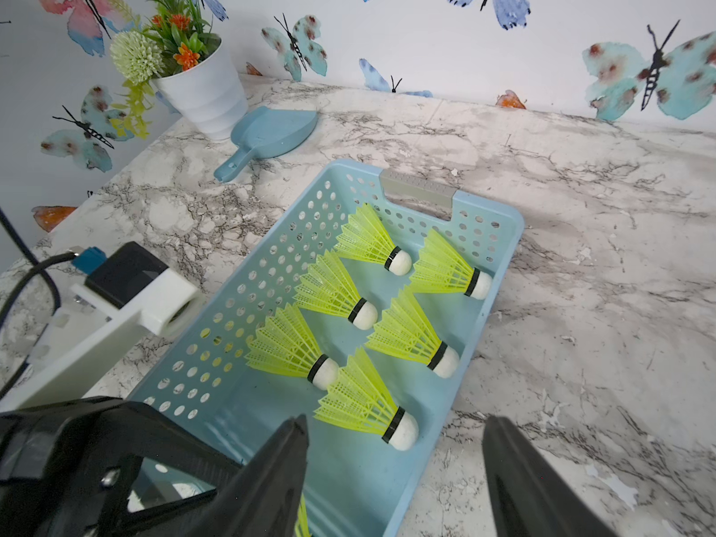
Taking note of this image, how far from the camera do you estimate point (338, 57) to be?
1.761 feet

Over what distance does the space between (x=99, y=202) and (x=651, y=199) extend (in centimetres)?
80.7

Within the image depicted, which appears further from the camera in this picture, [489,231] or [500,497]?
[489,231]

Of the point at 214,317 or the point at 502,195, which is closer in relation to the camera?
the point at 214,317

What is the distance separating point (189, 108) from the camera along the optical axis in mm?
513

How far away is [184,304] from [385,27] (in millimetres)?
477

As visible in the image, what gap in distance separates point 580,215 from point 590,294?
9.3cm

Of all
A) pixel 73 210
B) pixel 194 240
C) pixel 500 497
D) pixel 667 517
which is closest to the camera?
pixel 500 497

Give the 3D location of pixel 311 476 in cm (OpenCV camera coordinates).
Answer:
(-3.7, 16.2, 25.7)

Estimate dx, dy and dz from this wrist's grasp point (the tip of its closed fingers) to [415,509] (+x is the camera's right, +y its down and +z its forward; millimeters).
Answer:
(34, 120, 130)

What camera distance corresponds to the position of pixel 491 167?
37.7cm

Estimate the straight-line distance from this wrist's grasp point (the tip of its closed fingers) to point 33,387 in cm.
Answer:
17.3

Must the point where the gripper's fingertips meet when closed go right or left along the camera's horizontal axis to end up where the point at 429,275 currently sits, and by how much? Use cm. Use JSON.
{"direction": "right", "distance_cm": 6.0}

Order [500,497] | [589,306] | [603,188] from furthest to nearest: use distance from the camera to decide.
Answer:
[603,188] → [589,306] → [500,497]

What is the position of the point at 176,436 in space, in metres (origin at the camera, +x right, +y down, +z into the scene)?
(-0.084, 0.074, 0.150)

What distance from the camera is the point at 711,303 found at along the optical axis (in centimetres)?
23.3

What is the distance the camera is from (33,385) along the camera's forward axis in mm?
158

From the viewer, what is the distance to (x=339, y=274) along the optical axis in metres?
0.313

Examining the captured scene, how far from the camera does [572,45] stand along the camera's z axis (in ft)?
1.112

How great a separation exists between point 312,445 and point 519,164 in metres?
0.378

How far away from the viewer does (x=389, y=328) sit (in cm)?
27.0

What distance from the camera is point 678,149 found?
31.7 cm

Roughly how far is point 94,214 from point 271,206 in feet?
1.084

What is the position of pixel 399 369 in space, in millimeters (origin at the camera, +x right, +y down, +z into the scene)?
(40, 88, 277)

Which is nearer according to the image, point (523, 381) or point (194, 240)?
point (523, 381)

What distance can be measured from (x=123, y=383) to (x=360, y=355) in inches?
10.79

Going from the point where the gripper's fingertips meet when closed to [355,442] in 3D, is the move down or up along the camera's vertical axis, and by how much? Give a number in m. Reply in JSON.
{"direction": "down", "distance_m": 0.089}
